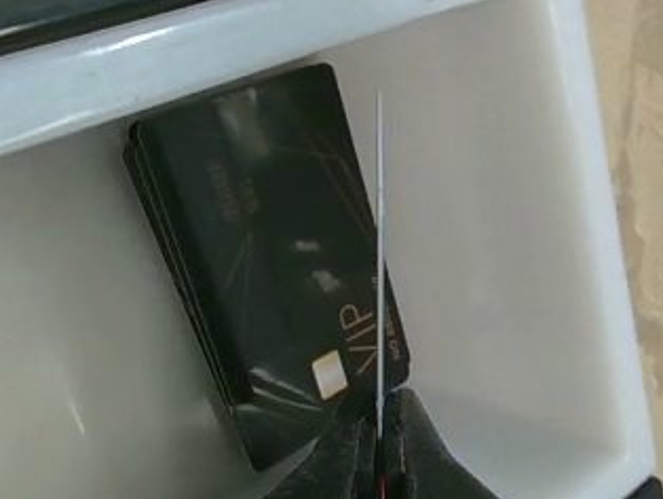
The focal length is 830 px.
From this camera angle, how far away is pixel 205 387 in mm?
204

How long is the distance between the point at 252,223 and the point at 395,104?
4.4cm

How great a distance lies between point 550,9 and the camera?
0.497ft

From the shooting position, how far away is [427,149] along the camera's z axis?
0.192m

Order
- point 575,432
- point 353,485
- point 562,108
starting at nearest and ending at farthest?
point 353,485 < point 562,108 < point 575,432

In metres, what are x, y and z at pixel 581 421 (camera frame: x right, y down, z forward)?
(0.057, 0.039, 0.183)

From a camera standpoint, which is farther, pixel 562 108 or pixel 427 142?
pixel 427 142

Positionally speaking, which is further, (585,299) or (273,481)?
(273,481)

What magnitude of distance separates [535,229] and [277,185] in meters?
0.064

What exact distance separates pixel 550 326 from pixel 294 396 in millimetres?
68

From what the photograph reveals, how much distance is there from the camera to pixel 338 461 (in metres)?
0.104

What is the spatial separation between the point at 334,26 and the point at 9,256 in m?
0.090

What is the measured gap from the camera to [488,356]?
0.659 feet

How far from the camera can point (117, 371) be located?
19.2cm

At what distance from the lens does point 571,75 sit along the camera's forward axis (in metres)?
0.157

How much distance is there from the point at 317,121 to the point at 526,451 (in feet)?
0.307

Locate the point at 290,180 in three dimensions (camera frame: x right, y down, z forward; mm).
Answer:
(-10, -16, 205)

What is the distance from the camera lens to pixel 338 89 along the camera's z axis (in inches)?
8.24

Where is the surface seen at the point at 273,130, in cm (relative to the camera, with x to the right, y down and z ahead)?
(-1.3, -2.8, 20.1)

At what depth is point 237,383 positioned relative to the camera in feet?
0.667

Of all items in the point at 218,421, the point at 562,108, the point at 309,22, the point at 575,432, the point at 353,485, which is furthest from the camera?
the point at 218,421

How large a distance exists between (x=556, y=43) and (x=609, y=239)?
41 mm

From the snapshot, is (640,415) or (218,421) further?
(218,421)
